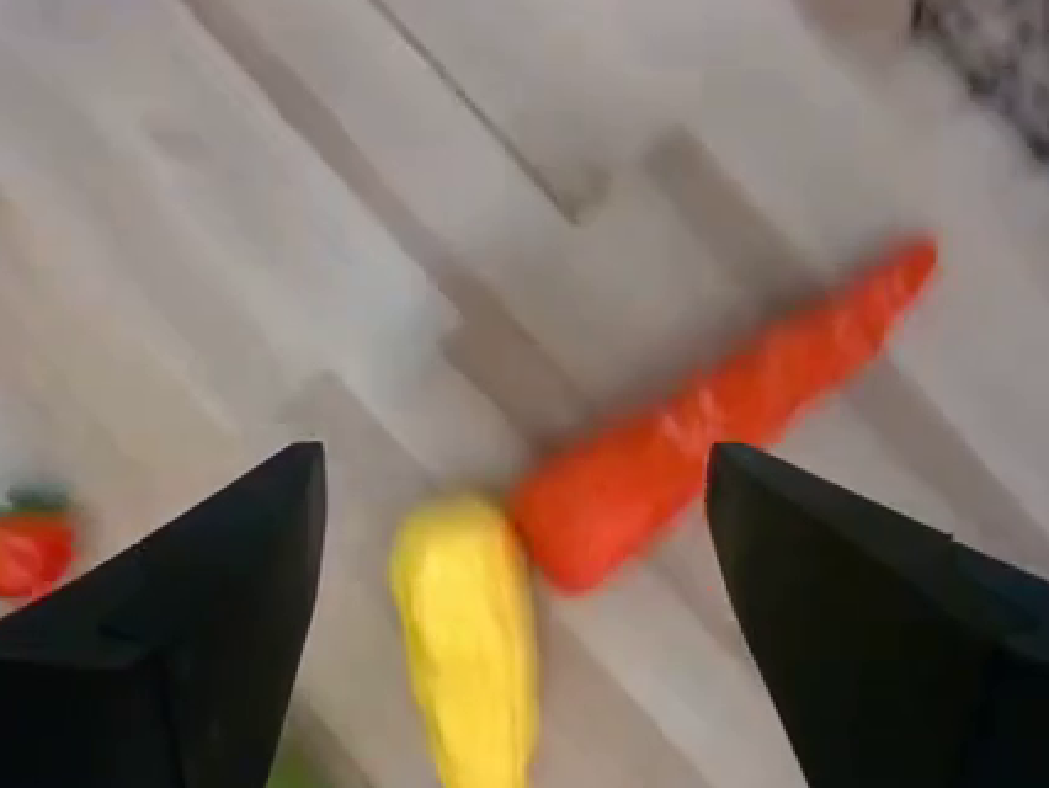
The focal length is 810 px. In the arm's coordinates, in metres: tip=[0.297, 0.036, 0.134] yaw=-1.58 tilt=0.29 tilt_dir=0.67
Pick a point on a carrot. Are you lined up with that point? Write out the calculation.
Carrot: pixel (725, 414)
Where the gripper would land: (579, 347)
Error right in the picture: about 0.040 m
Error up in the picture: about -0.015 m
Picture right, in the arm's axes = (cos(yaw), sin(yaw)) = (cos(-1.58), sin(-1.58)) = (-0.009, -1.000)
Picture up, in the arm's axes = (-sin(yaw), cos(yaw)) = (1.000, -0.009)
Move = error right * picture right + error up * picture up = 0.040 * (-0.009, -1.000) + (-0.015) * (1.000, -0.009) = (-0.015, -0.040) m
Goal = tip + move = (0.297, 0.036) + (-0.015, -0.040) = (0.282, -0.004) m
Length of the move = sqrt((-0.015)^2 + (-0.040)^2) = 0.043 m
Lined up (within 0.02 m)? 0.043 >= 0.02, so no
